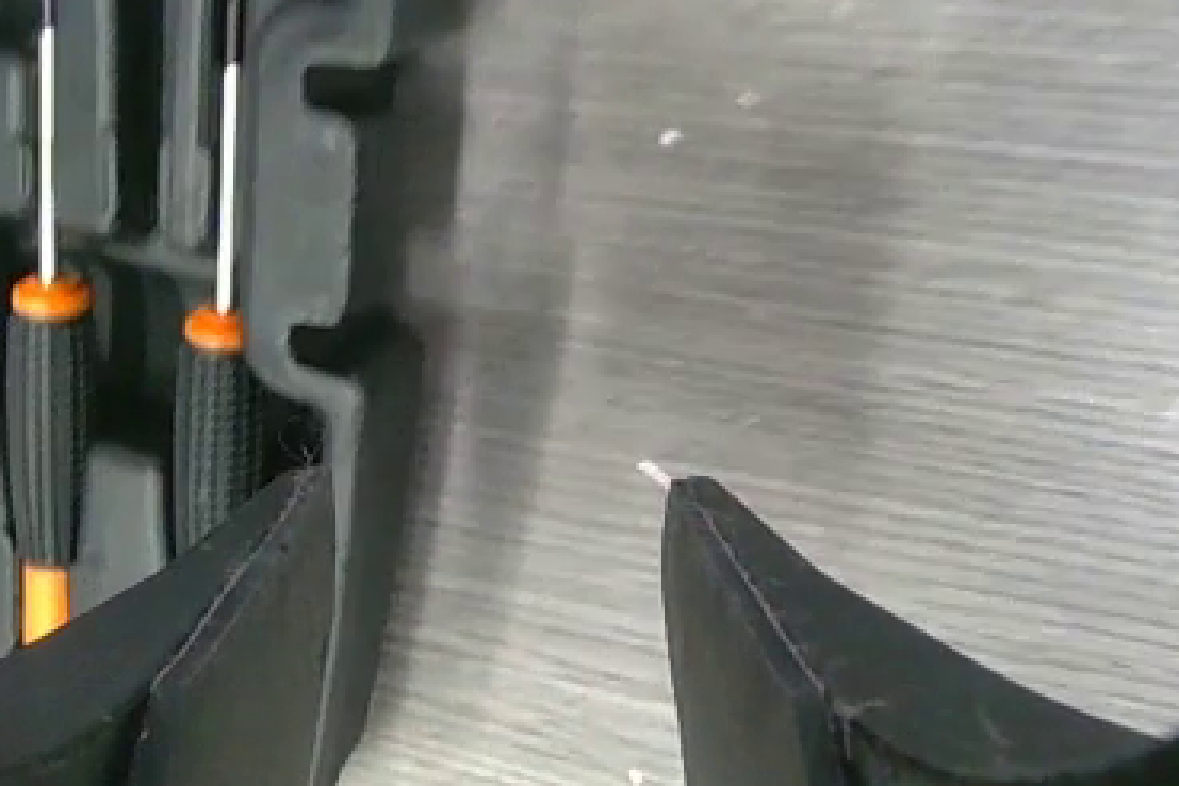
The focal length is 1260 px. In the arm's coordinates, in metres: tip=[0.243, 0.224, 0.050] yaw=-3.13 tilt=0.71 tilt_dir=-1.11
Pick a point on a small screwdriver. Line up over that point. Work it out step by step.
Small screwdriver: at (52, 353)
Going straight down, the gripper lands at: (597, 406)
Offset right in the image ~ -0.077 m
Offset up in the image ~ 0.008 m
Image right, in the arm's axes = (cos(yaw), sin(yaw)) = (cos(-3.13), sin(-3.13)) = (-1.000, -0.012)
Image up, in the arm's axes = (-sin(yaw), cos(yaw)) = (0.012, -1.000)
Move = offset right * image right + offset up * image up = -0.077 * (-1.000, -0.012) + 0.008 * (0.012, -1.000) = (0.077, -0.007) m
Target = tip + move = (0.243, 0.224) + (0.077, -0.007) = (0.320, 0.217) m
Distance to move = sqrt(0.077**2 + (-0.007)**2) = 0.077 m
Lined up before moving (within 0.02 m)? 0.077 >= 0.02, so no
